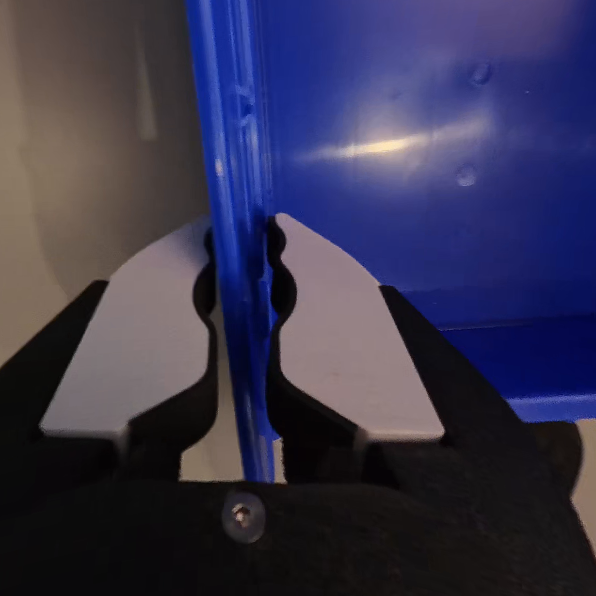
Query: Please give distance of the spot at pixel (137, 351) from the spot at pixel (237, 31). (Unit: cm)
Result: Roughly 9.1 centimetres.
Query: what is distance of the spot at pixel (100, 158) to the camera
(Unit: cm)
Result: The depth is 16.5 centimetres.
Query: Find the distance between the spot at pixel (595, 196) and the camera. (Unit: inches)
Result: Roughly 8.0 inches.
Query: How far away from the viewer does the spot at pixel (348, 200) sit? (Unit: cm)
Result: Estimated at 19.0 centimetres.
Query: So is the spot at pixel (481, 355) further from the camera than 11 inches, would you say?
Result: no
